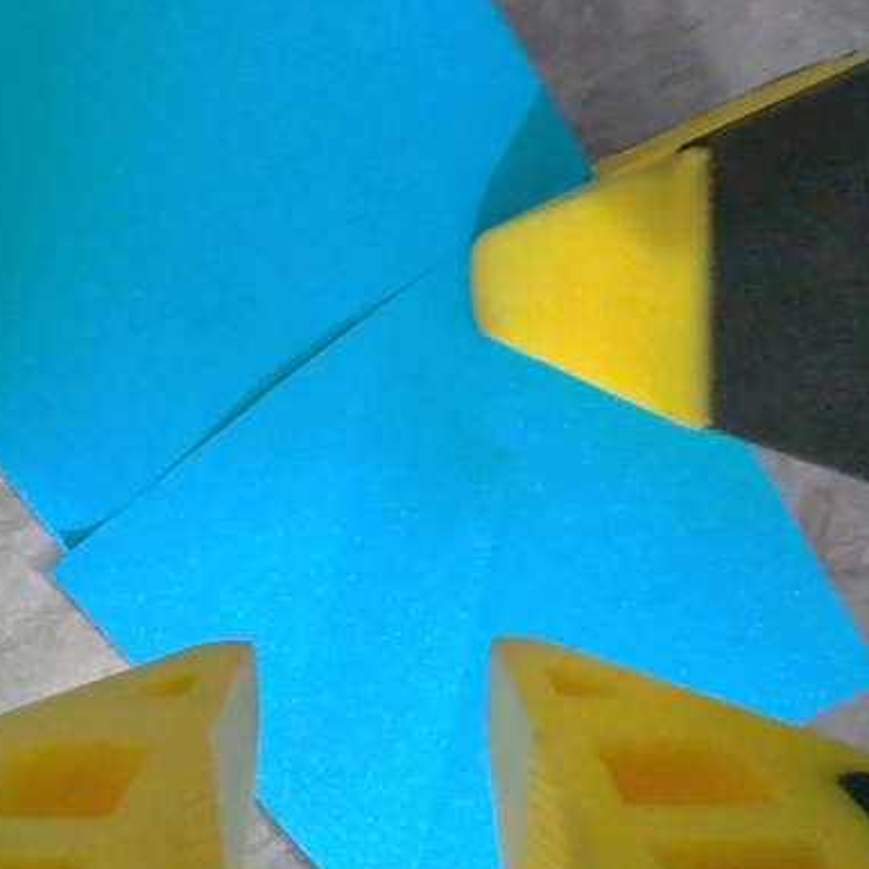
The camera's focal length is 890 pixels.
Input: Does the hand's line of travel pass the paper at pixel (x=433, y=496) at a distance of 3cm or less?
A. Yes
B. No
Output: A. Yes
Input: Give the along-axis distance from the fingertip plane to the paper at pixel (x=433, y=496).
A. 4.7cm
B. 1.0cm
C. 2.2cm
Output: A. 4.7cm
